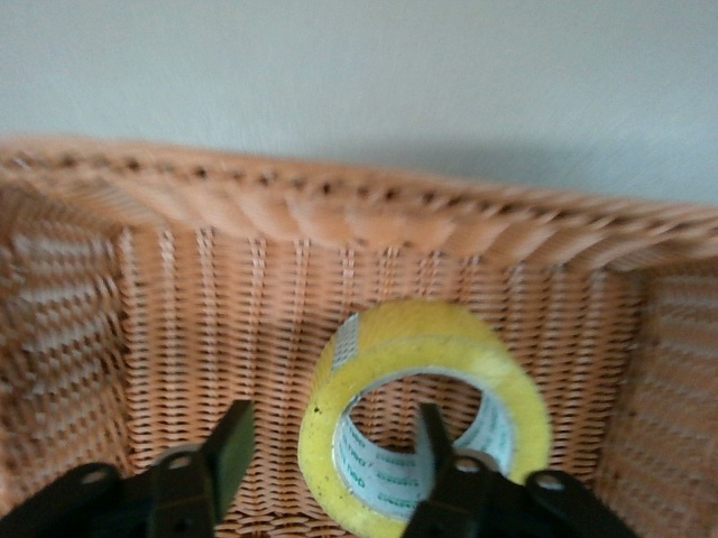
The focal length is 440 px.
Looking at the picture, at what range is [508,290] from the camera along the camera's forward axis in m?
0.229

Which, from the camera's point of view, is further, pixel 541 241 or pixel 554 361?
pixel 554 361

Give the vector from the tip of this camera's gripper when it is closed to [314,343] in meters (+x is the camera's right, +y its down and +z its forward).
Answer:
(-0.015, -0.025, 0.071)

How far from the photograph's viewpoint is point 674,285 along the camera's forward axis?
21.3 centimetres

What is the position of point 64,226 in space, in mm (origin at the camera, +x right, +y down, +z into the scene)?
(-133, -21, 192)

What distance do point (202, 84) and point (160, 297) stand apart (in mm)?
109

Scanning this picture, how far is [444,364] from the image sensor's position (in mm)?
180

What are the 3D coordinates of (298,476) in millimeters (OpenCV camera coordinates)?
(-38, 120, 256)

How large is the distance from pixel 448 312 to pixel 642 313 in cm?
11.0

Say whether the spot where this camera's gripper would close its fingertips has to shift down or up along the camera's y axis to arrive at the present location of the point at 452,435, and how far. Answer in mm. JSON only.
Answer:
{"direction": "down", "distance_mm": 30}

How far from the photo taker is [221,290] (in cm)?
22.7

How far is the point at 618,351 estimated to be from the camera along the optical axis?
23.7cm

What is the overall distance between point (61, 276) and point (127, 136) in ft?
0.245

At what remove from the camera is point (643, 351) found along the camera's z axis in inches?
9.09

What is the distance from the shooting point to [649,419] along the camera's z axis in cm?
22.9

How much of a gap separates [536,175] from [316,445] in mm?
169

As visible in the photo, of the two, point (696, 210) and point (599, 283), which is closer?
point (696, 210)

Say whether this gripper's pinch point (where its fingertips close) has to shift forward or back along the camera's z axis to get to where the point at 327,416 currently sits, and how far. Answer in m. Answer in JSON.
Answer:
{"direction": "forward", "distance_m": 0.022}

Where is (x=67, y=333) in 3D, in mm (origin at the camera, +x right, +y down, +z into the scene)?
(-140, 28, 204)

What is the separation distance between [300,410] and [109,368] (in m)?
0.104

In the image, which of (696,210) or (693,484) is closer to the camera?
(696,210)

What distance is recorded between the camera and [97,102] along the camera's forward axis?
21.0 cm

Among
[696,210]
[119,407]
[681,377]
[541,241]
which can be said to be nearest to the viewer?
[696,210]

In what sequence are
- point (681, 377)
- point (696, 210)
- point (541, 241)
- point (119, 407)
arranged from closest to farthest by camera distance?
point (696, 210) → point (541, 241) → point (681, 377) → point (119, 407)

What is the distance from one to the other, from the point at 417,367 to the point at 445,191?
72mm

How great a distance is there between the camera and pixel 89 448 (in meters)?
0.226

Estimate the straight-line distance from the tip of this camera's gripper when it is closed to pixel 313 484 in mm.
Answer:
48
